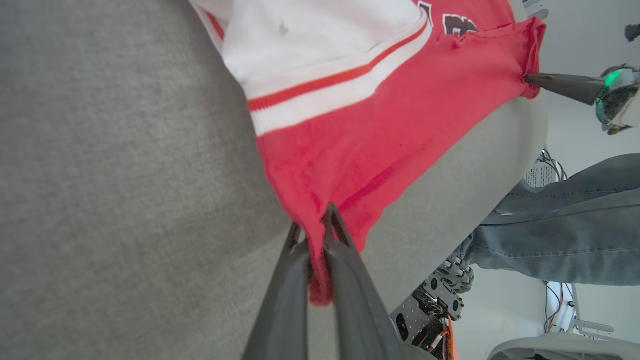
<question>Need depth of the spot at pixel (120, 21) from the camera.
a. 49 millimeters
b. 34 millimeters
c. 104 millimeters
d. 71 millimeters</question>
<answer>c</answer>
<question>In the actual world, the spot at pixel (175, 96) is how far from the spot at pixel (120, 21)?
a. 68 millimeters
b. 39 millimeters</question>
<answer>b</answer>
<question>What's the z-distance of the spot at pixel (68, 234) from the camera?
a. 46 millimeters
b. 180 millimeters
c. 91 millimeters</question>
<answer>c</answer>
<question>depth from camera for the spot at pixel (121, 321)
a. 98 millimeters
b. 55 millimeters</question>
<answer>a</answer>
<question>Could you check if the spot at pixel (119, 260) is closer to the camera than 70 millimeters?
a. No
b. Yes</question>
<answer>a</answer>
